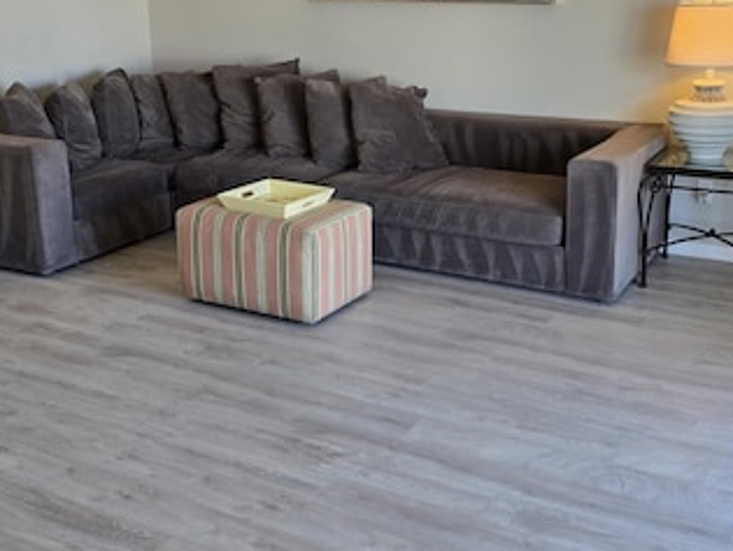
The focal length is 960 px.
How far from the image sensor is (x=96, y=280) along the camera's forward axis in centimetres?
472

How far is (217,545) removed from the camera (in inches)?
104

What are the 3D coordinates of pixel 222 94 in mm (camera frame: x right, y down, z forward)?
(-845, -1064, 5577)

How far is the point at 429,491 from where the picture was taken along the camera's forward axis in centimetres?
290

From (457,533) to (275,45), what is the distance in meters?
3.99

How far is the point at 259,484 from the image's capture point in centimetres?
294

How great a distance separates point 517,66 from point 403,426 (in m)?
2.66

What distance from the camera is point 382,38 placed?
5586 mm

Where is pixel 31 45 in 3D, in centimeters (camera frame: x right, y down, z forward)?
(-201, -138, 568)

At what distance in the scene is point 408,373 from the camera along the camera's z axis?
3.68 m

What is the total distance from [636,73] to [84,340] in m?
3.02

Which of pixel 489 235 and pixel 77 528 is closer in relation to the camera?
pixel 77 528

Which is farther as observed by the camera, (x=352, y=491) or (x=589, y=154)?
(x=589, y=154)

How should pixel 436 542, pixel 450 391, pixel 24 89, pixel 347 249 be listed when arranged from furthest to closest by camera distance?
pixel 24 89, pixel 347 249, pixel 450 391, pixel 436 542

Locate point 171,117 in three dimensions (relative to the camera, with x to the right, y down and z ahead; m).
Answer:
(-1.18, -0.96, 5.76)

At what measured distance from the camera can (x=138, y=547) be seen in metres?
2.64

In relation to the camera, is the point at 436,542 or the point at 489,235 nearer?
the point at 436,542

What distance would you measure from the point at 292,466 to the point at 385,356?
2.91 ft

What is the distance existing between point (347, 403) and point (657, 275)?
6.67 feet

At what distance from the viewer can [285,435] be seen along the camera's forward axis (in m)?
3.21

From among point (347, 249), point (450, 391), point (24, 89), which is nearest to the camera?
point (450, 391)

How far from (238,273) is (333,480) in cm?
146

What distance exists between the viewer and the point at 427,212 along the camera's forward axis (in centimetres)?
464
